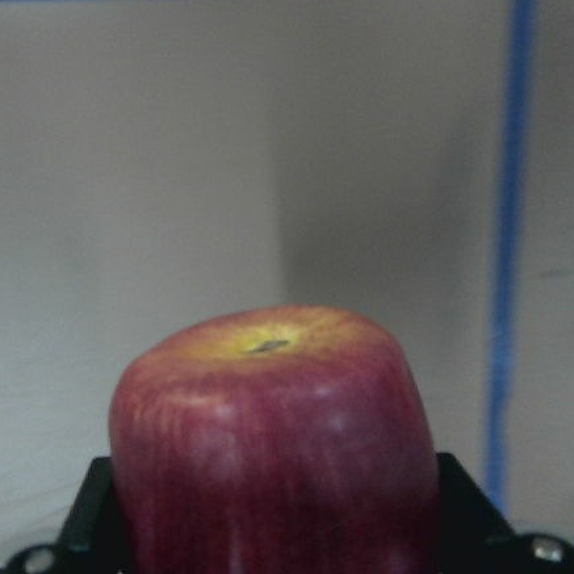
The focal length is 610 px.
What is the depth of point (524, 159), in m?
0.245
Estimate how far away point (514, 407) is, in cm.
25.4
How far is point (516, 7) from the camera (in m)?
0.239
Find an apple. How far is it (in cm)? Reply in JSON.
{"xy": [272, 452], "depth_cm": 12.2}
